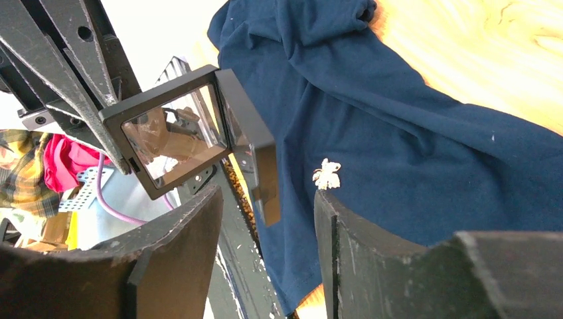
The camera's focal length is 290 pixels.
- Is it more than 100 millimeters from the camera to the spot at pixel x=501, y=90? Yes or no?
= Yes
- Please verify whether the lens is less than 100 millimeters from the spot at pixel x=537, y=71. Yes or no?
= No
- Identify whichever of the spot at pixel x=108, y=45 and the garment at x=411, y=133 lies farther from the camera.
= garment at x=411, y=133
- how far away is the spot at pixel x=115, y=192 from the camera in this shot
Report lengths in mm. No need to be exact.
= 738
- If I drew a straight line from the garment at x=411, y=133 to the spot at pixel x=22, y=100, how long would it be in mm? No need to be exact.
= 320
- Estimate the distance from the camera to the spot at pixel x=386, y=25. Report lengths in mm. No need to be exact.
= 353
- Quick one: the spot at pixel x=90, y=191 nearer the lens than the spot at pixel x=22, y=100? Yes or no?
= No
- How far are the spot at pixel x=386, y=25 and the spot at pixel x=501, y=90 from each other in mm? No need to be exact.
= 158
